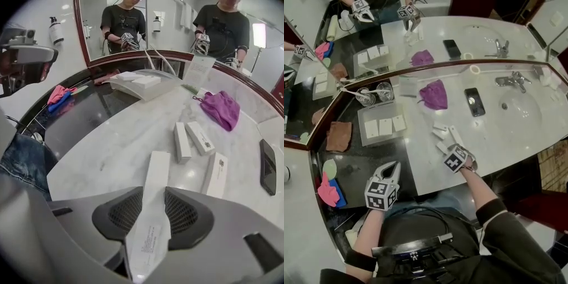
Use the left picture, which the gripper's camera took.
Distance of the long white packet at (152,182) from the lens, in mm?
109 millimeters

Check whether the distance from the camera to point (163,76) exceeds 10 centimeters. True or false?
true

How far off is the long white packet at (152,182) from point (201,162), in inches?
3.7 inches

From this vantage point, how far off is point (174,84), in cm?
22.7 centimeters

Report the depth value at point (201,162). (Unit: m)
0.121 meters

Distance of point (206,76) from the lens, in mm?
184 millimeters

